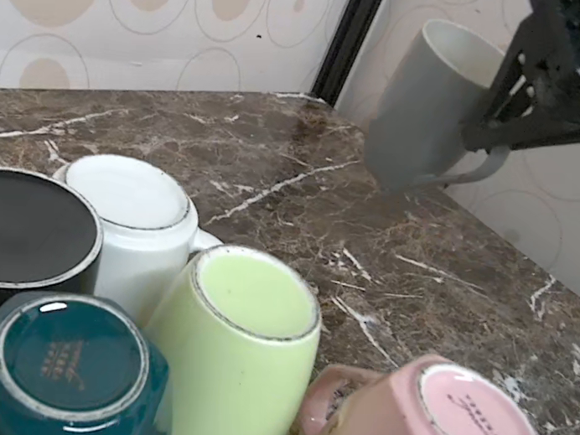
What distance separates the grey mug at (425,106) from the camera? Answer in mm. Roughly is fine.
roughly 433 millimetres

Depth reading at point (528,160)? Answer in mm. Roughly is fine.
roughly 716 millimetres

Is point (240,218) farther from the camera than point (520,192), or is it the other way around?
point (520,192)

Need to know the nearer one: point (546,246) or point (91,250).
point (91,250)

Find the depth of point (163,275). Answer in mm. Roughly is fine.
roughly 287 millimetres

Work out how far point (191,33) is from the camera's viewpoint. Answer in mm. Roughly is fine.
roughly 679 millimetres

